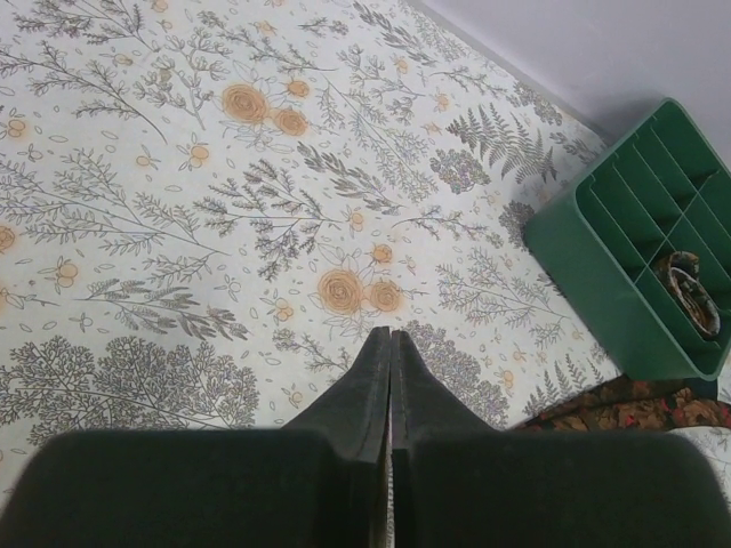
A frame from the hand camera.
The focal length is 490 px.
Q: From where this photo was taken, how far away is pixel (595, 493) (mm)? Leave out the unit.
A: 30
Q: In three-dimensional space, how far apart are pixel (500, 140) and pixel (126, 248) (mm)? Leave out the unit.
A: 401
Q: I want to know how far pixel (155, 346) is from pixel (595, 493). In mm, please. Leave out the unit.
A: 347
Q: Which one is closer to the lens, pixel (504, 41) or pixel (126, 248), in this image?
A: pixel (126, 248)
Q: Let me know the depth of pixel (155, 346). In mm, please. Leave out the unit.
A: 339
Q: Is pixel (509, 45) nearer to the camera than pixel (578, 367), or the other way round?
A: pixel (578, 367)
Q: How far away from the viewer does pixel (500, 140) sit (mm)? Leave out the unit.
A: 552
